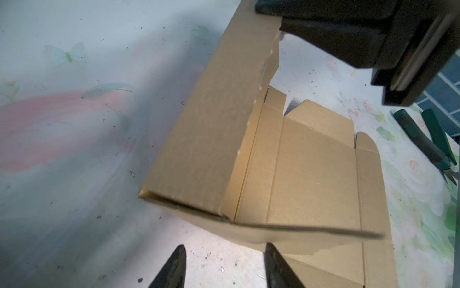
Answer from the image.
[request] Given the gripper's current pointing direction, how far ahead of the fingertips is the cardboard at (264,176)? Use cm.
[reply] 12.2 centimetres
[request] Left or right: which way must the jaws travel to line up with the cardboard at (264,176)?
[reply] right
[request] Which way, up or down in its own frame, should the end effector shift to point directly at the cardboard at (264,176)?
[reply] down
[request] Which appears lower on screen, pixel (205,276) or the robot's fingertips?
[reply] pixel (205,276)
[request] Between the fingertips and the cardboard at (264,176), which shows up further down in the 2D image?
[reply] the fingertips
